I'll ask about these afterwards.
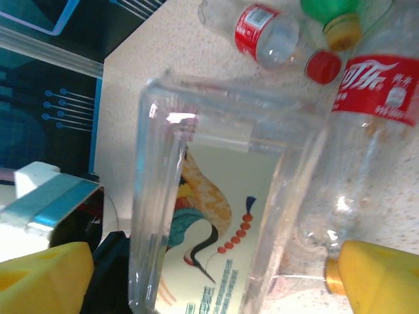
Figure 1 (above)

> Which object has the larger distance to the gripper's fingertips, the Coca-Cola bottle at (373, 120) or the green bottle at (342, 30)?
The green bottle.
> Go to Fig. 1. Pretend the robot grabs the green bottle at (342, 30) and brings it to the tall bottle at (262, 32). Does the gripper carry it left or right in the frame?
Left.
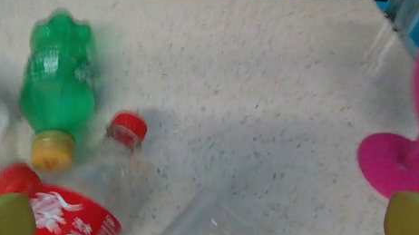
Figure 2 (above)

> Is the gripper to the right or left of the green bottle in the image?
Right.
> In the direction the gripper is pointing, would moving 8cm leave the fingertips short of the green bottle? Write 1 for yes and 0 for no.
1
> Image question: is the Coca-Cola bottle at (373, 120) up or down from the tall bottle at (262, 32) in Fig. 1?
Down.
